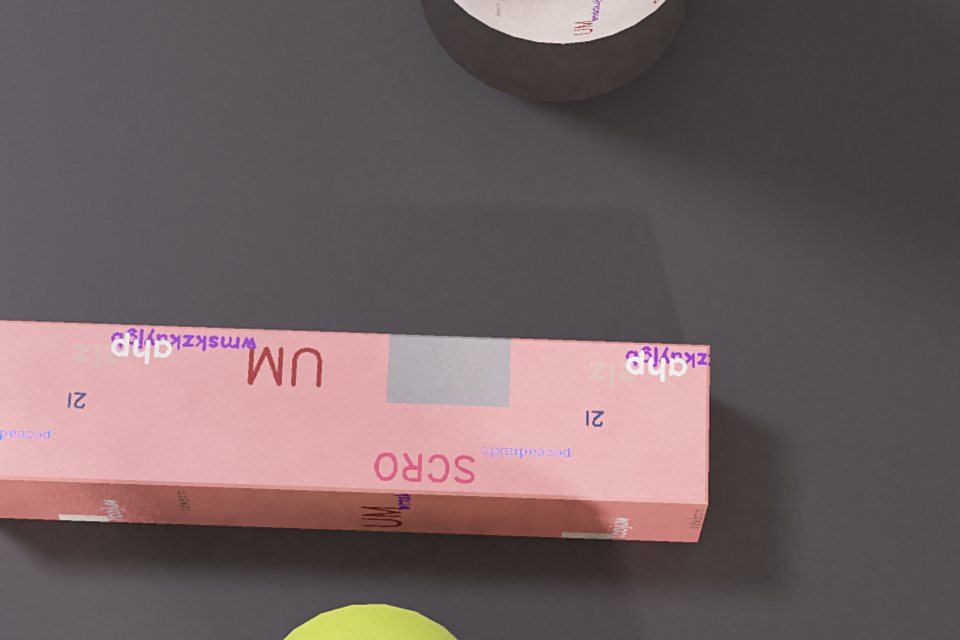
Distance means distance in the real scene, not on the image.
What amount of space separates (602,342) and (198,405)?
0.342ft

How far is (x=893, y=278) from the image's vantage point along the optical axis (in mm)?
903

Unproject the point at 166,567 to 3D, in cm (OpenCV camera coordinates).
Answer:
(-8.2, 6.5, 87.4)

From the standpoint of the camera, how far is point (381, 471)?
0.844 metres

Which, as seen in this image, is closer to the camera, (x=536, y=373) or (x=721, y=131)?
(x=536, y=373)

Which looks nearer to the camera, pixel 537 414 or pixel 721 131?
pixel 537 414

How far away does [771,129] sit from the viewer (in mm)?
916

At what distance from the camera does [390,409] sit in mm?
849

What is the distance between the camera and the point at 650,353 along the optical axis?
2.804ft

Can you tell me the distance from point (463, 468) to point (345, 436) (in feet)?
0.102

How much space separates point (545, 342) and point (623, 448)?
0.113ft

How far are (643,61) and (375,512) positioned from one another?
15.0 cm

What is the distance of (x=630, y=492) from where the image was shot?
2.765 ft

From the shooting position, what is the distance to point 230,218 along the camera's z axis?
90.6cm

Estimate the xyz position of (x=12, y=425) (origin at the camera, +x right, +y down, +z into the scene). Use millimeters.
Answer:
(-118, 27, 847)

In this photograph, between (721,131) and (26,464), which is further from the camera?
(721,131)

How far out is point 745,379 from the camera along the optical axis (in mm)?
893

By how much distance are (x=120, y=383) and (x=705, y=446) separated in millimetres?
150

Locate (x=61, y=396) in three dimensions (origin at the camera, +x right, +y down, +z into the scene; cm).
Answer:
(-10.6, 1.9, 84.9)

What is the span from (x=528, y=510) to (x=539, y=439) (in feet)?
0.065

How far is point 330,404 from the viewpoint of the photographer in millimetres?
849
